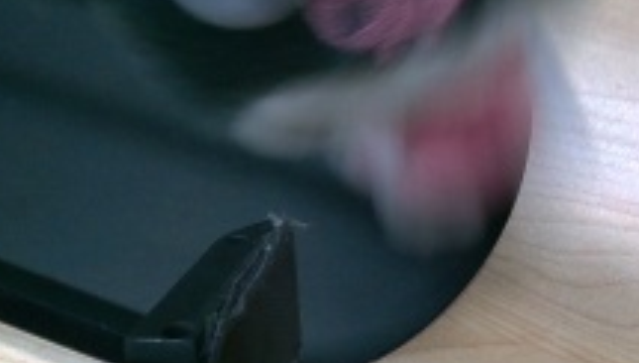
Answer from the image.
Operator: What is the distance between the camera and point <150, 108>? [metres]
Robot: 0.226 meters.
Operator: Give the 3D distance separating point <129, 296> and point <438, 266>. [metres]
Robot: 0.097 meters.
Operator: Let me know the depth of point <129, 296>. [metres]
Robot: 0.214 meters.
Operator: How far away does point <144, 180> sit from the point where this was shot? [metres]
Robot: 0.221 meters.
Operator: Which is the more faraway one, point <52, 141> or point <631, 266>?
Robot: Point <52, 141>.
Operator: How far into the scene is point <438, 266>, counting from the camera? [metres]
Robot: 0.192 meters.
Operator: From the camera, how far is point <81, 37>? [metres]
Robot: 0.237 meters.
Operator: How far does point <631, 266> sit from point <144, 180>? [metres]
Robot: 0.155 meters.
